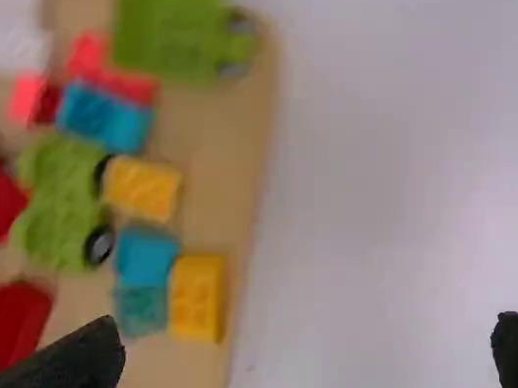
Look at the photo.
**Distance from the jaw tips to the tan tray at (239, 132) along the approach axis?
(A) 7.2 inches
(B) 11.3 inches**
A

**How much lateral travel brings the tool tip in line with the tan tray at (239, 132)?
(A) 1.8 inches to the right
(B) 1.8 inches to the left**
B

